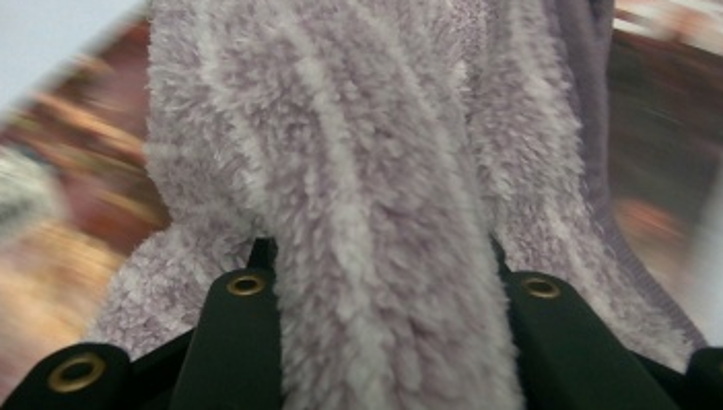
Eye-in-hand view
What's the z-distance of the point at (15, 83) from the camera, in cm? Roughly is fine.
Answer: About 14 centimetres.
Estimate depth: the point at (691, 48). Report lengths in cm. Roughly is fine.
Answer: The point at (691, 48) sits about 15 centimetres away.
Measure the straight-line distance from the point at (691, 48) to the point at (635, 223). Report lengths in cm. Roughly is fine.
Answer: About 7 centimetres, straight-line.
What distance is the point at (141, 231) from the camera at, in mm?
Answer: 115 millimetres, roughly.
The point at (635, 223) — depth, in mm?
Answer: Its depth is about 122 millimetres.
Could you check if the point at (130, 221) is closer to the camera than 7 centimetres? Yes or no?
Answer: No
